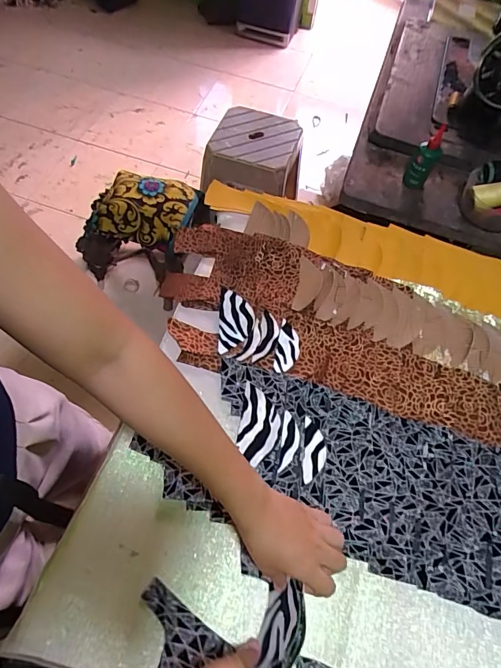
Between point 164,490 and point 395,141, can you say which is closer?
point 164,490

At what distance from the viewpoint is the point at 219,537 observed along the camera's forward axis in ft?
1.56

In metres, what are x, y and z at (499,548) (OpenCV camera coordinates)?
(0.285, 0.246, 0.491)

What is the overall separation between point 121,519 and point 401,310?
48.3cm

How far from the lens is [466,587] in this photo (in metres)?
0.47

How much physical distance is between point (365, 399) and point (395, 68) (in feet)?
2.74

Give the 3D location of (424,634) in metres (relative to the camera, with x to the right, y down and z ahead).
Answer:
(0.185, 0.321, 0.456)

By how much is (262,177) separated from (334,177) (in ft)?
1.85

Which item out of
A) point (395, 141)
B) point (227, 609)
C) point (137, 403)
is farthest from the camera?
point (395, 141)

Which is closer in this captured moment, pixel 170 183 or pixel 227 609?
pixel 227 609

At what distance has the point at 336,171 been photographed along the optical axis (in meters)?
1.74

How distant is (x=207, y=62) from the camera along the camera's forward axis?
2328 millimetres

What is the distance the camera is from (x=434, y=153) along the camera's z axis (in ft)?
2.42

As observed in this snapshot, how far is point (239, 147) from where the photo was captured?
4.423 feet

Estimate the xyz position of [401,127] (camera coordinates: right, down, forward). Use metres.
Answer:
(0.309, -0.424, 0.847)

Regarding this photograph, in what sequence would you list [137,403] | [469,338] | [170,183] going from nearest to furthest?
[137,403]
[469,338]
[170,183]

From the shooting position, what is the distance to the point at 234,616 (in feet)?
1.46

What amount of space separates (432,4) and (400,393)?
1.22 meters

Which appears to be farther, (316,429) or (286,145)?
(286,145)

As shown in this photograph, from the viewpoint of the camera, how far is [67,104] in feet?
6.93

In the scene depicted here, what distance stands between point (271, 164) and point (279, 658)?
4.106ft

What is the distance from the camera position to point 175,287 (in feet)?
2.07

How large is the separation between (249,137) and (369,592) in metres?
1.32
